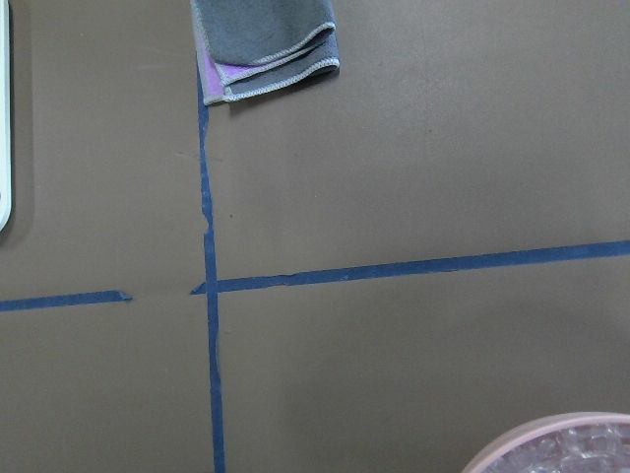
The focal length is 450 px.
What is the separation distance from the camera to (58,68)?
0.44 m

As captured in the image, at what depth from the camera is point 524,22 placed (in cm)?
34.8

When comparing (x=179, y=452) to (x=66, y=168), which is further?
(x=66, y=168)

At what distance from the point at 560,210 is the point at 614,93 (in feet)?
0.31

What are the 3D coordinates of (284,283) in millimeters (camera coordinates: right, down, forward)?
(-25, 39, 366)

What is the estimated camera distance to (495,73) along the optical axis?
348 mm

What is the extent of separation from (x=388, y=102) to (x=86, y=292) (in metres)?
0.31

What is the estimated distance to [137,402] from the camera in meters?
0.38

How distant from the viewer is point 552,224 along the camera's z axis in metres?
0.33

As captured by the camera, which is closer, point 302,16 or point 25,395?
point 302,16

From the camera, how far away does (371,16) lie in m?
0.38

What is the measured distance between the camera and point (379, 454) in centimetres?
33.6

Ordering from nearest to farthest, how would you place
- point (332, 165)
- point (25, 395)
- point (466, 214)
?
point (466, 214) → point (332, 165) → point (25, 395)

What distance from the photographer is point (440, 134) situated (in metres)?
0.35

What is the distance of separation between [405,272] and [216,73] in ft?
0.77

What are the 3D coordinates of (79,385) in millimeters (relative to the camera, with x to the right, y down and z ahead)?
(-207, 131, 396)

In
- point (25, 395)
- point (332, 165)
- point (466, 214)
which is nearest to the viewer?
point (466, 214)

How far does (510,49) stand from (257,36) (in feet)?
0.66

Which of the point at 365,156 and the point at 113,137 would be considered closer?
the point at 365,156

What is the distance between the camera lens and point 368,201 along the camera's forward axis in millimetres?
359

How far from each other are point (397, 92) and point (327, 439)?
0.28 metres

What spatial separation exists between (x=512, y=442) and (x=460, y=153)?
8.07 inches

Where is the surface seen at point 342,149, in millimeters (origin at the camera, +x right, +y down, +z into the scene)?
(21, -69, 368)
